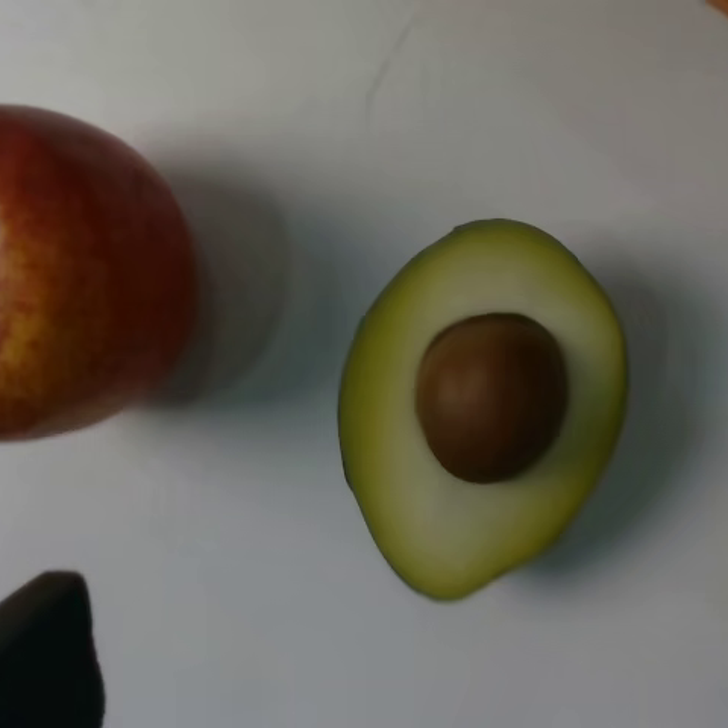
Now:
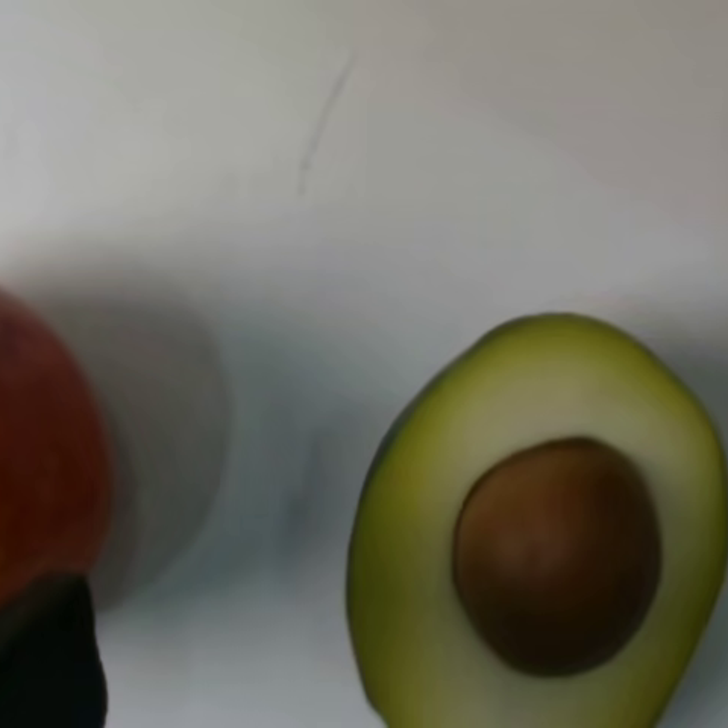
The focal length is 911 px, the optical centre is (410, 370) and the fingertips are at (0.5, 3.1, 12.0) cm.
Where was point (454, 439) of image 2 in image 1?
[424, 302]
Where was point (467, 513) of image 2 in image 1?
[428, 358]
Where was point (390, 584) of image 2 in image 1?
[369, 403]
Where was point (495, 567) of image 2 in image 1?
[439, 397]
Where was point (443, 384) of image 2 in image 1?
[421, 262]
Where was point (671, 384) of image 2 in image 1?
[589, 285]
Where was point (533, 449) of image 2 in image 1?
[480, 317]
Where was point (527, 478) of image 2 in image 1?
[469, 337]
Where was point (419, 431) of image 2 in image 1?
[400, 294]
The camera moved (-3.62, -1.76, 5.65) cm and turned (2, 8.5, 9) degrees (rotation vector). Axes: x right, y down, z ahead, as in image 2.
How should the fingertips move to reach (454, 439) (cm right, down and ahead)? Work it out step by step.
In image 1: (424, 302)
Lens distortion: small
Corrected for the turn = (424, 302) rotated by (-2, -8.5, -9) degrees = (280, 343)
Parallax in x = 280 - 454 = -174 px
Pixels from centre = 280 - 410 = -130 px
Depth = (focal length × move right - pixels from centre × move ahead) / parallax = (911 × (-3.62) - (-130) × 5.65) / (-174) = (-3297.82 - (-734.5)) / (-174) = -2563.32 / (-174) = 14.7 cm
Right of the camera = (x - centre x) × depth / focal length = (454 - 410) × 14.7 / 911 = 0.7 cm
Down from the camera = (y - centre y) × depth / focal length = (439 - 370) × 14.7 / 911 = 1.1 cm
From the fingertips = (right, down, depth) - fingertips = (0.7, 1.1, 14.7) - (0.5, 3.1, 12.0) = (0.2, -2.0, 2.7) cm
If I closed now, would that point be between the fingertips? no
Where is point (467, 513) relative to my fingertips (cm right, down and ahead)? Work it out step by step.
In image 1: (428, 358)
Lens distortion: small
Corrected for the turn = (428, 358) rotated by (-2, -8.5, -9) degrees = (293, 398)
Parallax in x = 293 - 467 = -174 px
Pixels from centre = 293 - 410 = -117 px
Depth = (focal length × move right - pixels from centre × move ahead) / parallax = (911 × (-3.62) - (-117) × 5.65) / (-174) = (-3297.82 - (-661.05)) / (-174) = -2636.77 / (-174) = 15.2 cm
Right of the camera = (x - centre x) × depth / focal length = (467 - 410) × 15.2 / 911 = 1.0 cm
Down from the camera = (y - centre y) × depth / focal length = (513 - 370) × 15.2 / 911 = 2.4 cm
From the fingertips = (right, down, depth) - fingertips = (1.0, 2.4, 15.2) - (0.5, 3.1, 12.0) = (0.5, -0.7, 3.2) cm
If I closed now, would that point be between the fingertips? no
